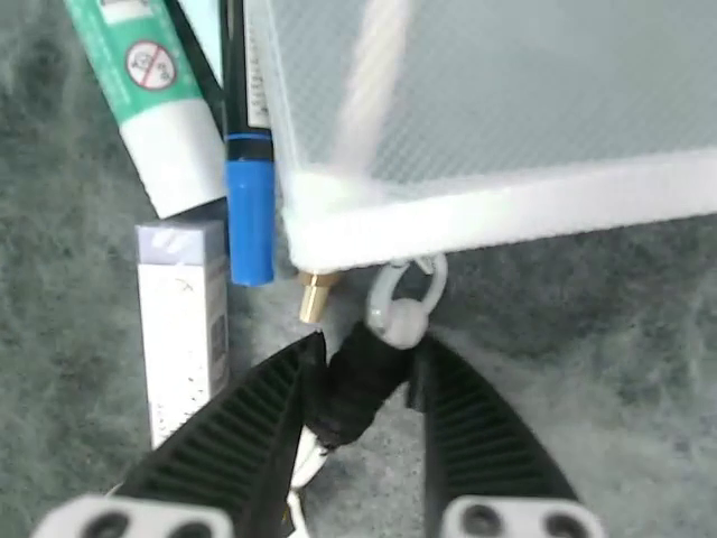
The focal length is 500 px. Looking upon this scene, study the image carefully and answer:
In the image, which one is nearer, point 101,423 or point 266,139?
point 266,139

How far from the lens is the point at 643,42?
102mm

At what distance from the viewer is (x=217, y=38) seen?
109 millimetres

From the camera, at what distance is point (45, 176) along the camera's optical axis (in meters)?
0.131

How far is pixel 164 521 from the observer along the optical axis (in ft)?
0.234

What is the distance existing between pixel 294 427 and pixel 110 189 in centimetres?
7.6

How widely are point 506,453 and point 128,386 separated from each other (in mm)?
105

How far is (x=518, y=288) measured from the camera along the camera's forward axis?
12.0 cm

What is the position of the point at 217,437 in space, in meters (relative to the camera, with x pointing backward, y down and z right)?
(-0.094, 0.031, -0.028)

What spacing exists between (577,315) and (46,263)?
5.41 inches

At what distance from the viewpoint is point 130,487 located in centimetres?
7.9

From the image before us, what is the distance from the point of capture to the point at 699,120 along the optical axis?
10.3cm

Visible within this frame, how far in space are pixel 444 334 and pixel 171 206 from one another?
0.071 m

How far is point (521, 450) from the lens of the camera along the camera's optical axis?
9.0cm

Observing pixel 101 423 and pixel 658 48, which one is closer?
pixel 658 48

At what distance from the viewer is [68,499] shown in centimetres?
15.5

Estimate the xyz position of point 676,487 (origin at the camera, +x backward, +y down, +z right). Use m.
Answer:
(-0.126, 0.054, 0.077)

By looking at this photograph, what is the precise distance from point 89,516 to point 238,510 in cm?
2.1

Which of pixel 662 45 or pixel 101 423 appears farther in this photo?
pixel 101 423

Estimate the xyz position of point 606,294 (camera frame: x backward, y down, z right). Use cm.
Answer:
(-11.7, 0.6, 5.5)

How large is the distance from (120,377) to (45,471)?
45mm
